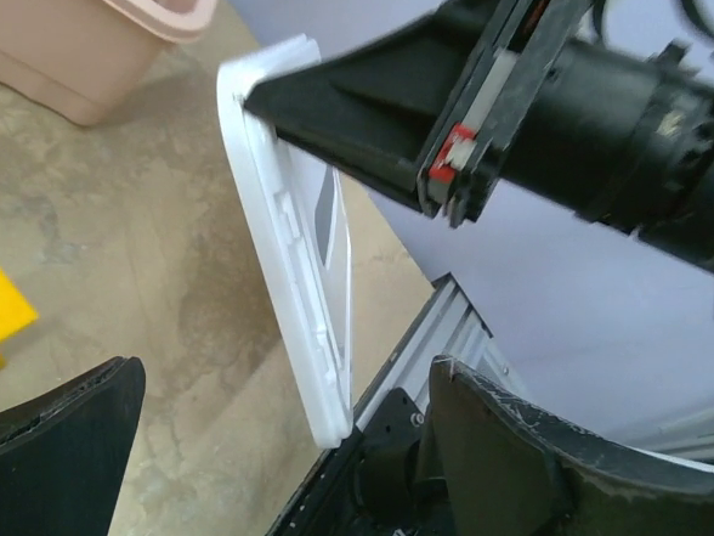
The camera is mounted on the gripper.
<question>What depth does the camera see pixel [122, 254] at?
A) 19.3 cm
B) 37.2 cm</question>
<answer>B</answer>
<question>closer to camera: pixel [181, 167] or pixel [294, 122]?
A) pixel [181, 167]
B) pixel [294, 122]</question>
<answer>B</answer>
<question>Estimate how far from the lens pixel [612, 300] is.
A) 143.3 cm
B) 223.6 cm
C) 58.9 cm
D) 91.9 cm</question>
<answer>C</answer>
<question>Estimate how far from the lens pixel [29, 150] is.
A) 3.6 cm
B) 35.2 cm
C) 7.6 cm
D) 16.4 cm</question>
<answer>B</answer>
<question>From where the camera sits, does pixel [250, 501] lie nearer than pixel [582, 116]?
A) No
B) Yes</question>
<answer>A</answer>
